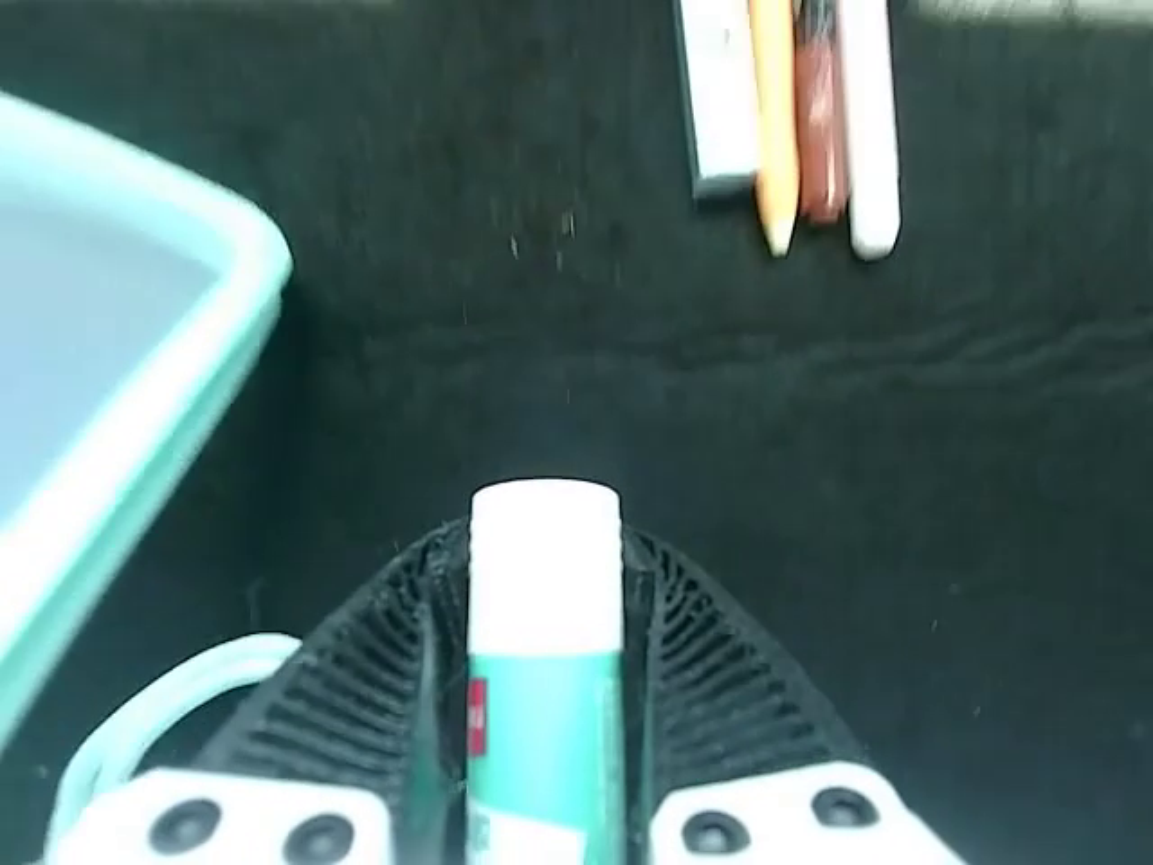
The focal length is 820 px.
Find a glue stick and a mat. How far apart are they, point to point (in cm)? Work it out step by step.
Glue stick: at (543, 696), depth ≈ 10.5 cm
Mat: at (935, 525), depth ≈ 22.9 cm
Offset in the image plane ≈ 10.6 cm
Depth offset = 22.9 - 10.5 = 12.4 cm
Straight-line distance = √(offset in the image plane² + depth offset²) = √(10.6² + 12.4²) = 16.3 cm
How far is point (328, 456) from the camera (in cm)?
23.6
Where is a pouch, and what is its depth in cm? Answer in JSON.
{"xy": [107, 386], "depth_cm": 23.4}
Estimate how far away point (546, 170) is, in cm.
23.9
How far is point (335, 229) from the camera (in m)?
0.240
